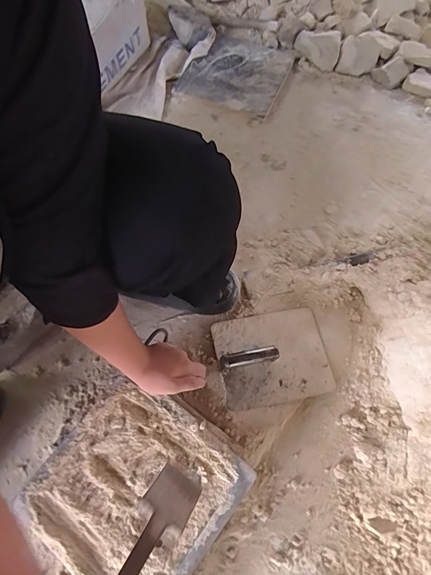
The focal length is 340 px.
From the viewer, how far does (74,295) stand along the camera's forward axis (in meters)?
0.318

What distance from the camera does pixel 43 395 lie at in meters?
0.616

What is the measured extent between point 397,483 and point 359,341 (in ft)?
0.784

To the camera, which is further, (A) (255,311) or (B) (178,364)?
(A) (255,311)

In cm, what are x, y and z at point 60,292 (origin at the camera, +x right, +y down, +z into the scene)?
(-14.3, 0.5, 31.2)

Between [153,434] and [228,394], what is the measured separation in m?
0.166

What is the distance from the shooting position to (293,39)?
0.865 meters

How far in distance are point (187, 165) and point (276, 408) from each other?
457mm

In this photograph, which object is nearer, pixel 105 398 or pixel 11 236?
pixel 11 236

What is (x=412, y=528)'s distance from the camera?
53.7 cm

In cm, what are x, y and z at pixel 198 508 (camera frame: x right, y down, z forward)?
(-2.3, 29.8, 45.7)

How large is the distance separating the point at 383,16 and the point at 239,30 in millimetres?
373

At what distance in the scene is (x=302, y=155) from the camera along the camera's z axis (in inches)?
31.05

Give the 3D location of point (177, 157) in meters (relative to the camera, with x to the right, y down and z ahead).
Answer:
(-0.035, -0.120, 0.311)

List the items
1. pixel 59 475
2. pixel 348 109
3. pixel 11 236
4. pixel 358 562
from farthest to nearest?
pixel 348 109, pixel 358 562, pixel 59 475, pixel 11 236

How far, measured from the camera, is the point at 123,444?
0.476 metres

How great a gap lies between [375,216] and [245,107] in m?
0.400

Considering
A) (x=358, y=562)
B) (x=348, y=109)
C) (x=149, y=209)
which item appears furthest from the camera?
(x=348, y=109)

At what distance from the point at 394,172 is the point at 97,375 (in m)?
0.776

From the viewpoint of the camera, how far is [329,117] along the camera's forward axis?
2.745 feet

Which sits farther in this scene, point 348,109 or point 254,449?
point 348,109

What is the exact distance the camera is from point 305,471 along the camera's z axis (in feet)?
1.916

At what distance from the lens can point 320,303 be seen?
2.231ft
